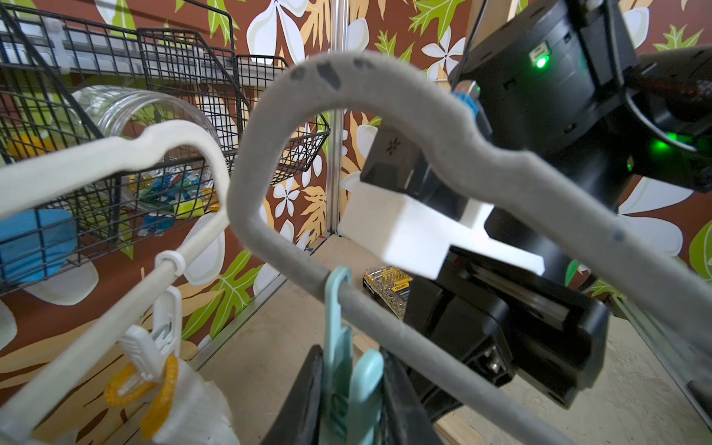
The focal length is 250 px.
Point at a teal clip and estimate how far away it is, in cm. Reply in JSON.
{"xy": [352, 399], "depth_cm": 7.2}
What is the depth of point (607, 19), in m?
0.107
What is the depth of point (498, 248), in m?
0.098
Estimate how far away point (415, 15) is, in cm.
53.9
